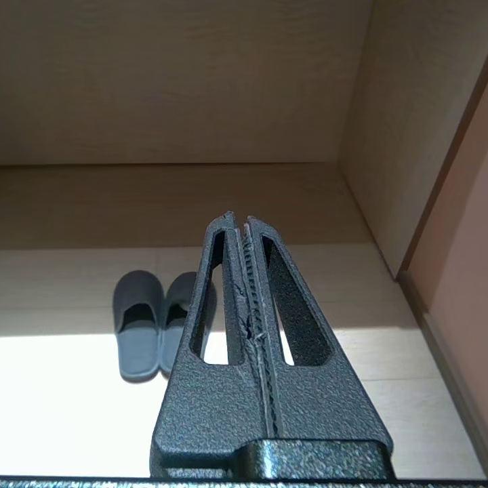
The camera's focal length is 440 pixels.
<question>Jaw opening for the slipper at x=137, y=297?
A: 16.7 cm
B: 8.5 cm
C: 4.3 cm
D: 32.7 cm</question>
<answer>B</answer>
